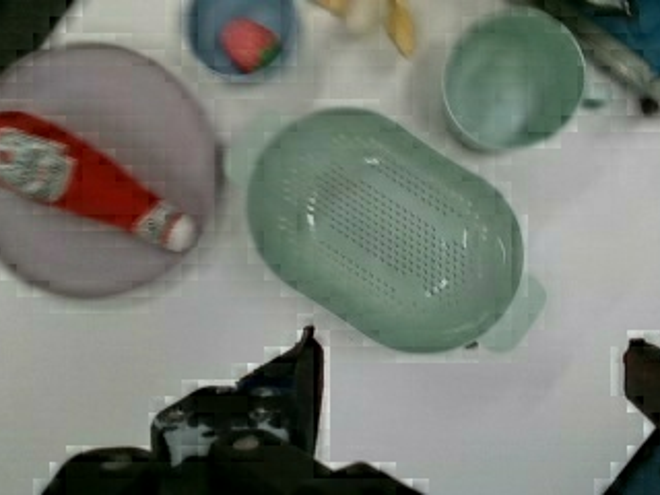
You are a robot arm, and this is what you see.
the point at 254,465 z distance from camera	4 in
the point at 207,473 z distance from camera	4 in
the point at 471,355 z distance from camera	24 in
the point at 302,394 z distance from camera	5 in
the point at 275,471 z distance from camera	4 in
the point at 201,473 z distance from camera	4 in
